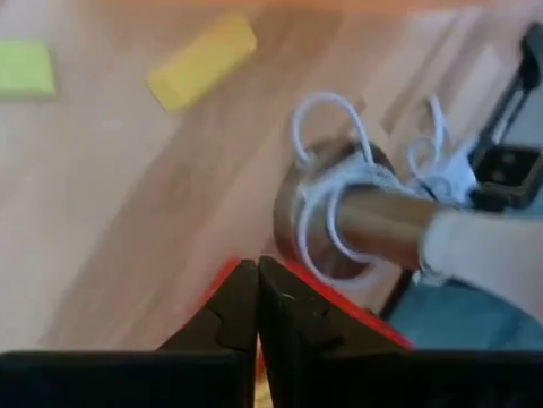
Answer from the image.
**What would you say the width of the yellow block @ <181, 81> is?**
2.2 centimeters.

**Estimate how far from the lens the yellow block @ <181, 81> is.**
17.9 centimeters.

